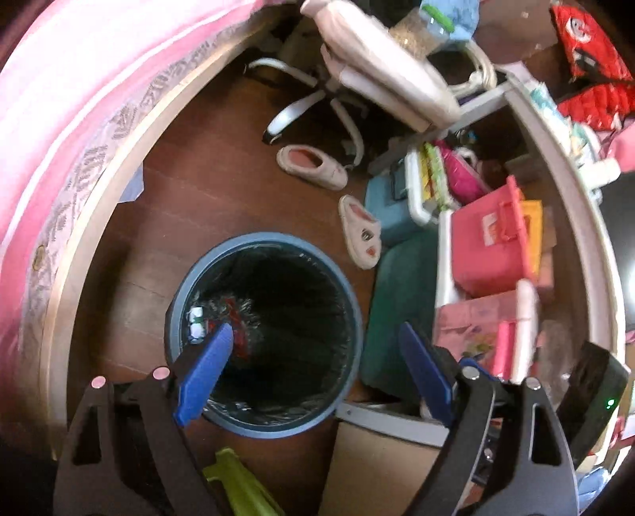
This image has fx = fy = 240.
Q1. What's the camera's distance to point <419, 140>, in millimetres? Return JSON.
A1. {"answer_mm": 711}

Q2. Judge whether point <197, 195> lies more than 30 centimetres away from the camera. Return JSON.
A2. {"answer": true}

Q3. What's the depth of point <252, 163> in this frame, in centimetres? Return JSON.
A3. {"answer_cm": 65.2}

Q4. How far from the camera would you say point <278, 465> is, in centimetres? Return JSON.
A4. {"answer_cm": 48.1}

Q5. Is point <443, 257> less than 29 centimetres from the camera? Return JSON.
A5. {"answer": false}

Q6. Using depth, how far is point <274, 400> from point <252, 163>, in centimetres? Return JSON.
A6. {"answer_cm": 60.4}

